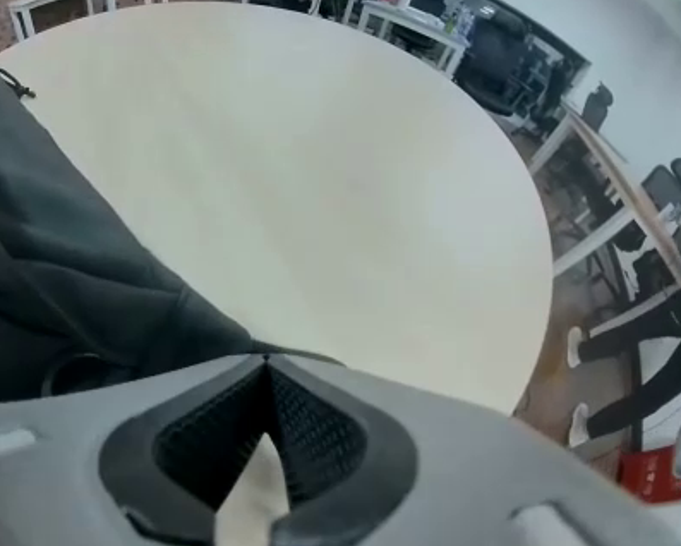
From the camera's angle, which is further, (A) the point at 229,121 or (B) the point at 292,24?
(B) the point at 292,24

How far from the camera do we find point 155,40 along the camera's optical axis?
24.1 cm

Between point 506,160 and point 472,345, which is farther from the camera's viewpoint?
point 506,160

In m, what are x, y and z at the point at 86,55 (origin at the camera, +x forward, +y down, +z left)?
(0.180, -0.318, 0.363)

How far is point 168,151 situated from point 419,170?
228mm

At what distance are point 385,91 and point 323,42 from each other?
0.207 m

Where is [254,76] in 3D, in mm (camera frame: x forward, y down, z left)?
(249, -240, 95)

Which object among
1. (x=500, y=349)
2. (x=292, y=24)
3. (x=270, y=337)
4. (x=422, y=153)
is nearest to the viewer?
(x=270, y=337)

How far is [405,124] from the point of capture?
0.937 feet

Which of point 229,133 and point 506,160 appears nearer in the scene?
point 229,133

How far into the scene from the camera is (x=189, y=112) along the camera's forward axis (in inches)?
7.29

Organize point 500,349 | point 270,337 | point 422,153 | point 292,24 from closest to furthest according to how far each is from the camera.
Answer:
point 270,337 → point 500,349 → point 422,153 → point 292,24

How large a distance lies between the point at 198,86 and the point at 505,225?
13.97 inches

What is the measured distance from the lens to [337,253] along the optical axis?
16.7 centimetres

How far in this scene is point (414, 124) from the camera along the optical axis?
0.960 ft

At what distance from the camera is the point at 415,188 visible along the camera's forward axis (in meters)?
0.227

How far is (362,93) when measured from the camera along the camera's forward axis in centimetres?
29.7

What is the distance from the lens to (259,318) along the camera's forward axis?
13.2 cm

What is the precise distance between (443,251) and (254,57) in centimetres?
35.5

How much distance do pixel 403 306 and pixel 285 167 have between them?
132 millimetres

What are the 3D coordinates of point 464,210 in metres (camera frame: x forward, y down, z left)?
(0.235, -0.054, -0.115)

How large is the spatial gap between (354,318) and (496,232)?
0.172m

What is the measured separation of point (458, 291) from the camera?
0.186 metres
